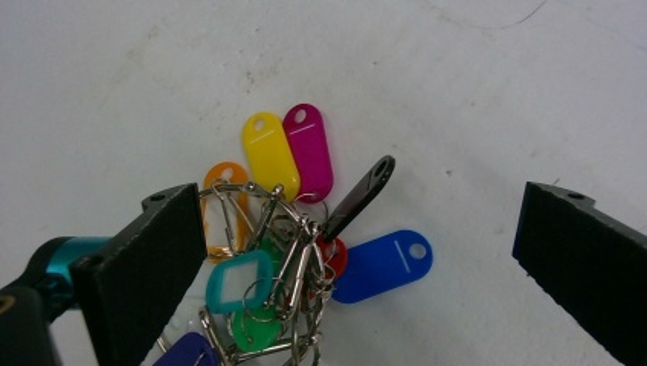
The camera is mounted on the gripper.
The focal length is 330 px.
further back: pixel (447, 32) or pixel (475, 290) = pixel (447, 32)
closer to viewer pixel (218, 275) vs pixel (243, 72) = pixel (218, 275)
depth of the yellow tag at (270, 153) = 157 millimeters
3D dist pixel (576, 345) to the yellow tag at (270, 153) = 150 millimeters
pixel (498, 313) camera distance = 136 millimeters
